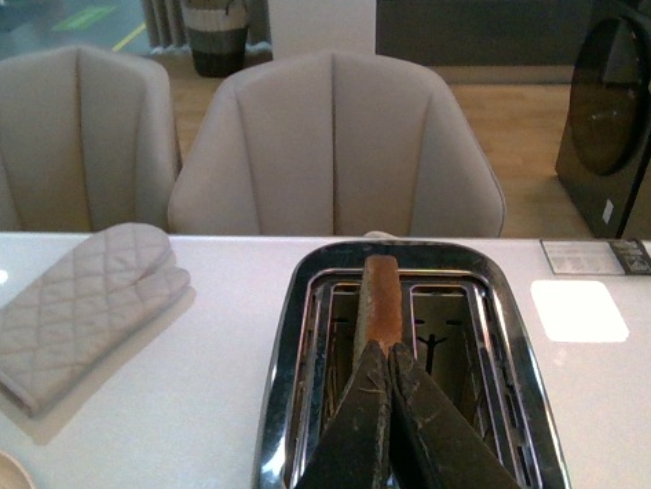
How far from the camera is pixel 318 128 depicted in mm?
870

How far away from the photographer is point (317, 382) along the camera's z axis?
315mm

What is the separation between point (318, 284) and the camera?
0.38 meters

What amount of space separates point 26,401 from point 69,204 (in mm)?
579

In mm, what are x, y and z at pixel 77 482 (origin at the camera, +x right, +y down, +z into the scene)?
(-209, 201, 467)

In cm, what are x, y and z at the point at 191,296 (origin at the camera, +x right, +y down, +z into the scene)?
(-15.8, 6.2, 65.5)

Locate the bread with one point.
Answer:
(377, 295)

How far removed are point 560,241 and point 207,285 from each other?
1.519 ft

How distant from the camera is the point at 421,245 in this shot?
0.40 m

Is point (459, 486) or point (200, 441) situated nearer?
point (459, 486)

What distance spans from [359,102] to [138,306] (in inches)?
18.31

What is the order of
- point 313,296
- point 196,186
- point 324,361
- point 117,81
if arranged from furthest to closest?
point 117,81 → point 196,186 → point 313,296 → point 324,361

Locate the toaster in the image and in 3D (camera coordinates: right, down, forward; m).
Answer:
[284, 356], at (-0.024, 0.066, 0.327)

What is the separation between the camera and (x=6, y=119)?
0.93m

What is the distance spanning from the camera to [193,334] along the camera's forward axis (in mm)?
607

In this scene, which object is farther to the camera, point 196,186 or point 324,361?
point 196,186

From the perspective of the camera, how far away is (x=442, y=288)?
0.37 meters

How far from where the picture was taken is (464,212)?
81.3 cm

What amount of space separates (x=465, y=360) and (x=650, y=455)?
252 millimetres
